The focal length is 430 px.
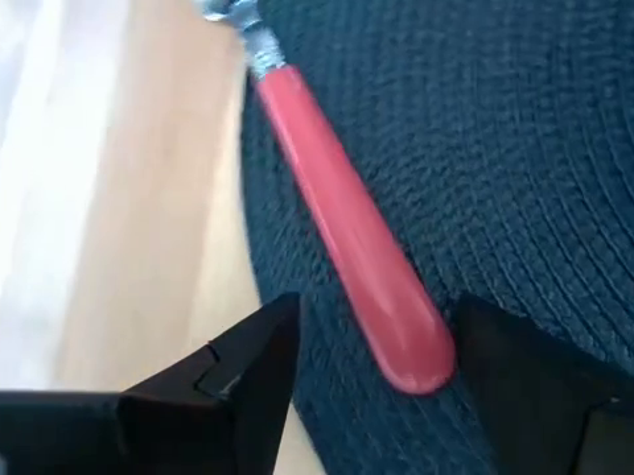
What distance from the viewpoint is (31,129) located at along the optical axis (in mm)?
166

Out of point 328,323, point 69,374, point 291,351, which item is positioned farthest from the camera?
point 69,374

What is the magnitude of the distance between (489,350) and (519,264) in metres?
0.036

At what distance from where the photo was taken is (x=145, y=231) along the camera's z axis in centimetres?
14.4

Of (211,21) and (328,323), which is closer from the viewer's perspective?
(328,323)

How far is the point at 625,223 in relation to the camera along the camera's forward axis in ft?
0.335

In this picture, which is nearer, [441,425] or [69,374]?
[441,425]

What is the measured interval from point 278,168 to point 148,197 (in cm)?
4.7

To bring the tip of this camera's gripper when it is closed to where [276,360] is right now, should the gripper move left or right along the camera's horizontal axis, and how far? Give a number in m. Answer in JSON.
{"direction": "left", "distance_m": 0.022}

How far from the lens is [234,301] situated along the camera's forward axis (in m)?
0.130

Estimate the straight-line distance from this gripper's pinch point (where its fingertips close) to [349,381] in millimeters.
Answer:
21

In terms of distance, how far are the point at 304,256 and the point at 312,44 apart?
0.218 feet

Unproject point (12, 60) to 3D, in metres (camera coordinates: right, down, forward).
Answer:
(-0.122, -0.071, 0.175)

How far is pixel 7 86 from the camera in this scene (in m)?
0.173

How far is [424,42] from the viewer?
12.3cm

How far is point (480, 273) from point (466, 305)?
0.017 metres

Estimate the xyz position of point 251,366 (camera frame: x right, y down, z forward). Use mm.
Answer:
(-11, 21, 69)

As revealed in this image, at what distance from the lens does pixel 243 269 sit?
13.1cm

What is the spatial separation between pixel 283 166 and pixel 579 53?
0.287 ft

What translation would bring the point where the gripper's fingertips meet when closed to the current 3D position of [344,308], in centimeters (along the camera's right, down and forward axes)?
(-0.7, -0.1, 0.9)

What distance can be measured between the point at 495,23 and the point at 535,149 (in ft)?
0.126

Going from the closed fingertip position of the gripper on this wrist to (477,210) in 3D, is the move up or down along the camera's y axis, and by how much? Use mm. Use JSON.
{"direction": "up", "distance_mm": 27}

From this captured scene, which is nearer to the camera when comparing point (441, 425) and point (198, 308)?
point (441, 425)

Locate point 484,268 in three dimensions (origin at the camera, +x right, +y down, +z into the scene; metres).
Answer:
(0.044, 0.008, 0.110)

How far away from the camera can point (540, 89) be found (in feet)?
0.372

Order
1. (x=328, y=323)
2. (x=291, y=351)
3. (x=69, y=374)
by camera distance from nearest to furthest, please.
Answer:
(x=291, y=351) → (x=328, y=323) → (x=69, y=374)

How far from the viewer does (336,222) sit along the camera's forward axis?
0.116 metres
